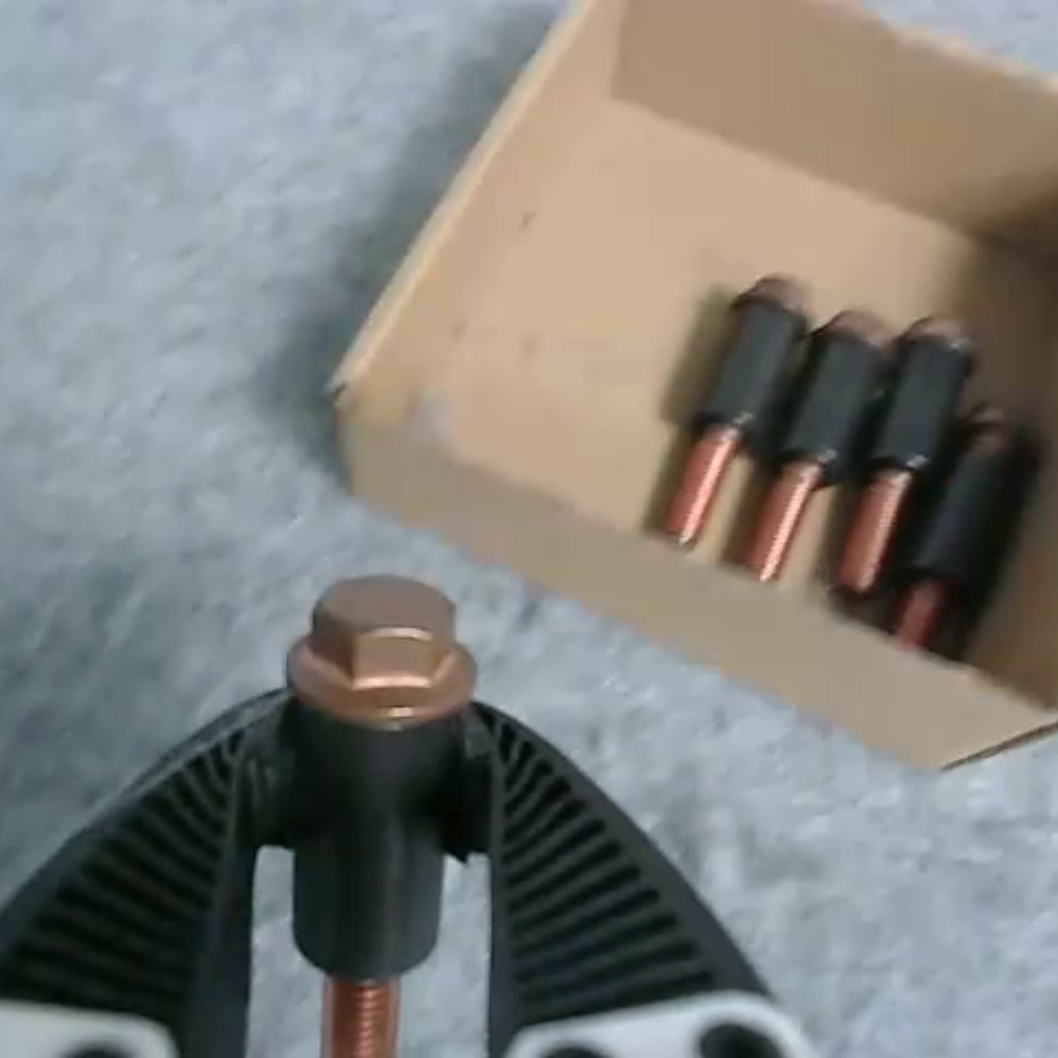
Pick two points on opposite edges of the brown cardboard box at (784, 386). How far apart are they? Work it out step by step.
Actual span ≈ 16.1 cm
Opposite edges: (663, 639), (948, 45)
Span in the image = √((948 − 663)² + (639 − 45)²) = 659 px
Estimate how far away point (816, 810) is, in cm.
21.5
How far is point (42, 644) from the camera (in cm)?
22.6
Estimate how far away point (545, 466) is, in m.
0.24
